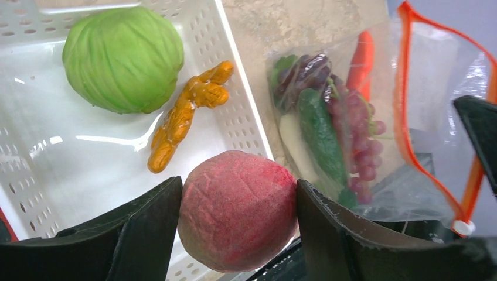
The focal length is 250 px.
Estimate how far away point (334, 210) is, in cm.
9.4
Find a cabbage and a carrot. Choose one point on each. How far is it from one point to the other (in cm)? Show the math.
Cabbage: at (123, 54), depth: about 19.0 cm
Carrot: at (363, 58), depth: about 28.7 cm
Gap across the image: about 22.6 cm
Depth gap = 28.7 - 19.0 = 9.7 cm
Straight-line distance = sqrt(gap across the image^2 + depth gap^2) = sqrt(22.6^2 + 9.7^2) = 24.6 cm
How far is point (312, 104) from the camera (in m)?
0.294
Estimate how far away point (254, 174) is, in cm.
13.7
